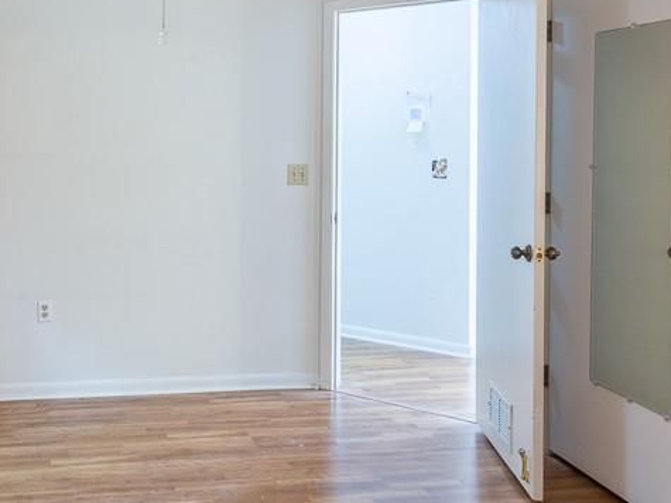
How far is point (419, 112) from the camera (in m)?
5.090
